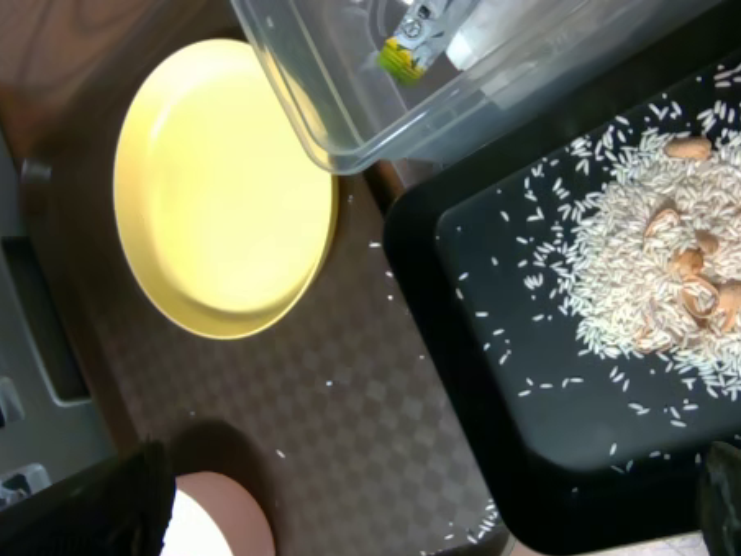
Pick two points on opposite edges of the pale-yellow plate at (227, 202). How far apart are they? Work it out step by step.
Real span ≈ 17.9 cm
Opposite edges: (143, 84), (286, 312)
Span in pixels = √((286 − 143)² + (312 − 84)²) = 269 px
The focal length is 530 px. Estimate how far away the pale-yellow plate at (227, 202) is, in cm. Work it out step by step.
Depth = focal length × real span ÷ span in pixels = 530 × 17.9 ÷ 269 = 35.3 cm
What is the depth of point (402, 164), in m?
0.294
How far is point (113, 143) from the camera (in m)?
0.394
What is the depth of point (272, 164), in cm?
33.2
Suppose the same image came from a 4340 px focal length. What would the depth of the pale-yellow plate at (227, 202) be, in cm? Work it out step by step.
Depth = focal length × real span ÷ span in pixels = 4340 × 17.9 ÷ 269 = 288.8 cm
